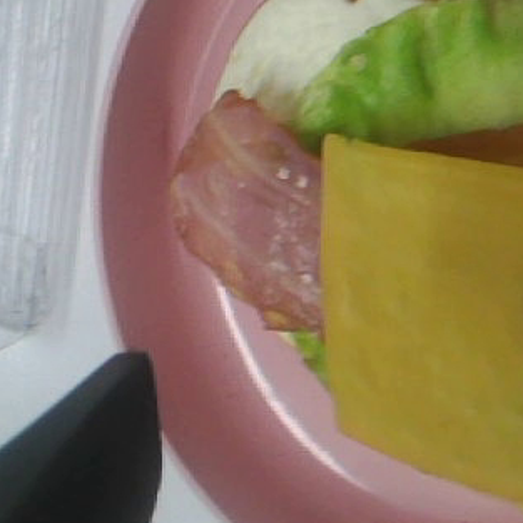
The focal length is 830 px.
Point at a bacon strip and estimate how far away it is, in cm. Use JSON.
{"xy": [246, 184], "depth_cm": 21.9}
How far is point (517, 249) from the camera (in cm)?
16.8
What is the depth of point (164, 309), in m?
0.253
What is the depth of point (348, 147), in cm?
19.1
